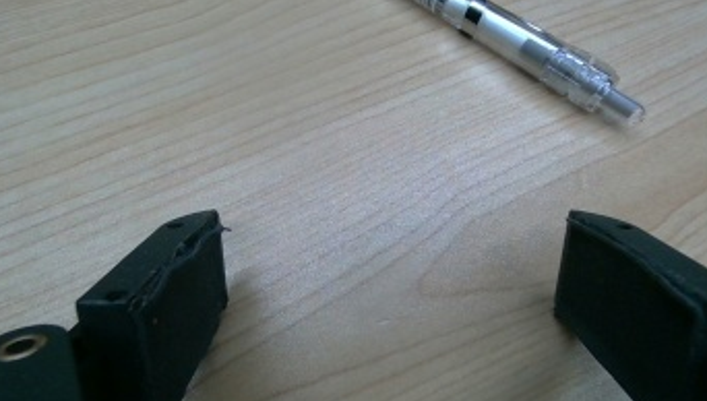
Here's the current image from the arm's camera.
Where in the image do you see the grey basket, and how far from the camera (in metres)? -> Not in view
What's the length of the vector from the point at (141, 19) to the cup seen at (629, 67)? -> Not in this picture
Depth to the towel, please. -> Not in frame
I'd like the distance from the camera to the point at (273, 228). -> About 0.113 metres
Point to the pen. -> (499, 29)
